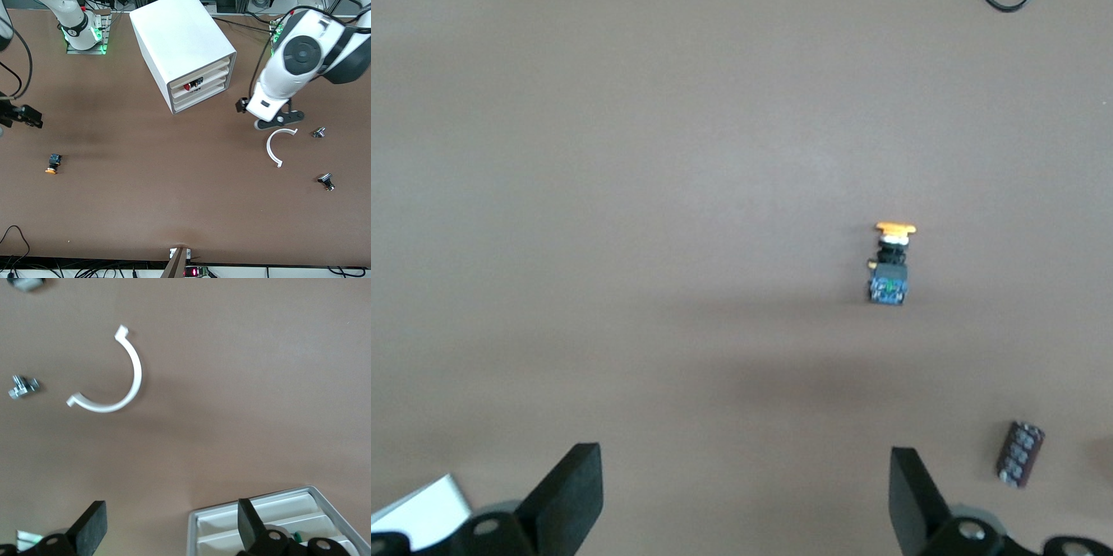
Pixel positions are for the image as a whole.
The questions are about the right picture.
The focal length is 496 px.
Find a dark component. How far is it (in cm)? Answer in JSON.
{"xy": [1022, 452], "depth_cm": 50.1}
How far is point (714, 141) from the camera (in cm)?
50.6
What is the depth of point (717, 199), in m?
0.51
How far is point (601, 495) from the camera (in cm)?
15.4
